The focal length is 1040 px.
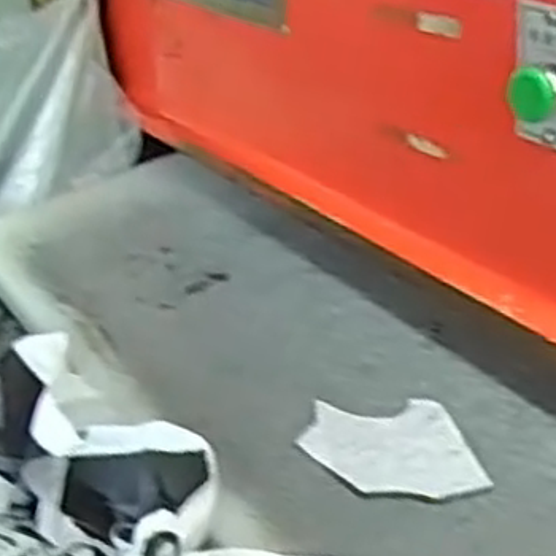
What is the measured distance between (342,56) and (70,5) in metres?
0.410

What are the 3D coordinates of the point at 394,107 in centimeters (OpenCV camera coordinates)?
(8.9, -13.1, 81.5)

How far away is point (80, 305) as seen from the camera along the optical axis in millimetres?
958

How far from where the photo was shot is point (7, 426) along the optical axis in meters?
0.785

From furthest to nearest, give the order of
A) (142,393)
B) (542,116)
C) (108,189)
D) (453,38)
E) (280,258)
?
(108,189), (280,258), (142,393), (453,38), (542,116)

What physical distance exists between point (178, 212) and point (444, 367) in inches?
14.83

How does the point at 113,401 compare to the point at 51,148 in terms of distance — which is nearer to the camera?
the point at 113,401

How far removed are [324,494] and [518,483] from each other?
0.127 metres

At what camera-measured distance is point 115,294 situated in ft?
3.121

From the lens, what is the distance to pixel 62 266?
102.4 centimetres

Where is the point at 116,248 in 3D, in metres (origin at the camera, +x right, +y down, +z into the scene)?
(-0.162, -0.030, 1.031)

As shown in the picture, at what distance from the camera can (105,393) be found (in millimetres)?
796

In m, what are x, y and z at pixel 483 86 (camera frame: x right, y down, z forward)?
(0.138, -0.129, 0.721)

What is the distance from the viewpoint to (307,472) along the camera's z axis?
71.9cm

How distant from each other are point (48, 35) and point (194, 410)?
21.25 inches

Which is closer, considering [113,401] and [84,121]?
[113,401]

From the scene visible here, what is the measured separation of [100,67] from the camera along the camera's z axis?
1156 mm

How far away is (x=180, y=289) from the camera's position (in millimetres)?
954

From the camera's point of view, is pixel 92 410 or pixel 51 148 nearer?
pixel 92 410

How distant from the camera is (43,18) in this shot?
1.130m

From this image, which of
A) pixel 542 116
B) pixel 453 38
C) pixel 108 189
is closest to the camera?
pixel 542 116

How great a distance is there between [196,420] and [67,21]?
550 mm

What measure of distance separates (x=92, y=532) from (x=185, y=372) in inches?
6.53
